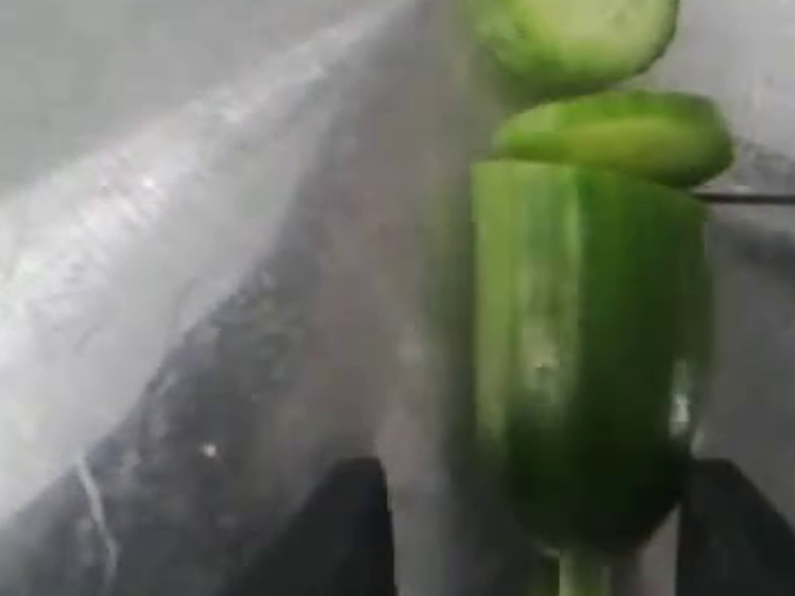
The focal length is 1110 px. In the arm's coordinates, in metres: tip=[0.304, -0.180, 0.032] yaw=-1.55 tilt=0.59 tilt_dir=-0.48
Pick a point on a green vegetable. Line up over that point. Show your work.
Green vegetable: at (590, 350)
Going straight down, the gripper lands at: (535, 542)
Error right in the image ≈ -0.001 m
Error up in the image ≈ 0.020 m
Image right, in the arm's axes = (cos(yaw), sin(yaw)) = (cos(-1.55), sin(-1.55)) = (0.021, -1.000)
Image up, in the arm's axes = (-sin(yaw), cos(yaw)) = (1.000, 0.021)
Move = error right × image right + error up × image up = -0.001 × (0.021, -1.000) + 0.020 × (1.000, 0.021) = (0.020, 0.001) m
New position = tip + move = (0.304, -0.180) + (0.020, 0.001) = (0.324, -0.179) m
Distance to move = √(0.020² + 0.001²) = 0.02002 m
Lined up before moving (within 0.02 m)? 0.02002 ≥ 0.02, so no
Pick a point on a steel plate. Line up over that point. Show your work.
Steel plate: at (118, 21)
Going straight down, the gripper lands at: (535, 542)
Error right in the image ≈ -0.046 m
Error up in the image ≈ 0.057 m
Image right, in the arm's axes = (cos(yaw), sin(yaw)) = (cos(-1.55), sin(-1.55)) = (0.021, -1.000)
Image up, in the arm's axes = (-sin(yaw), cos(yaw)) = (1.000, 0.021)
Move = error right × image right + error up × image up = -0.046 × (0.021, -1.000) + 0.057 × (1.000, 0.021) = (0.056, 0.047) m
New position = tip + move = (0.304, -0.180) + (0.056, 0.047) = (0.360, -0.133) m
Distance to move = √(0.056² + 0.047²) = 0.073 m
Lined up before moving (within 0.02 m)? 0.073 ≥ 0.02, so no
